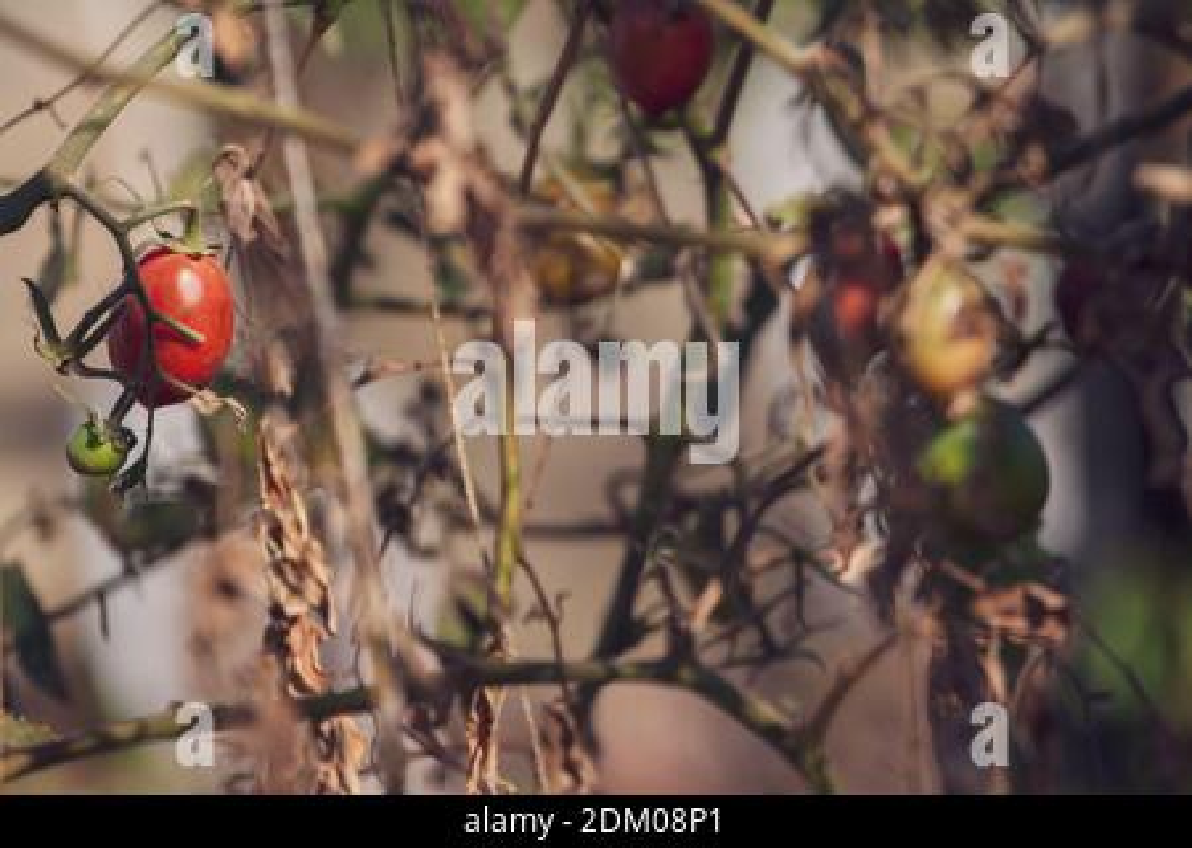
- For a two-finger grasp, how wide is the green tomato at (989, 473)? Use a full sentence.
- Measured across, the green tomato at (989, 473) comes to 1.3 inches.
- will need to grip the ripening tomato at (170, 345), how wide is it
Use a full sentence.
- The ripening tomato at (170, 345) measures 1.1 inches across.
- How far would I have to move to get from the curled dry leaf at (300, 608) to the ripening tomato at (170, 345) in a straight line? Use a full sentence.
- The distance separating the curled dry leaf at (300, 608) and the ripening tomato at (170, 345) is roughly 3.0 inches.
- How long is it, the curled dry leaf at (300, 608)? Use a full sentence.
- From one end to the other, the curled dry leaf at (300, 608) is roughly 3.8 inches.
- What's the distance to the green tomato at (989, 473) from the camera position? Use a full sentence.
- The estimated depth of the green tomato at (989, 473) from the camera is 31.2 inches.
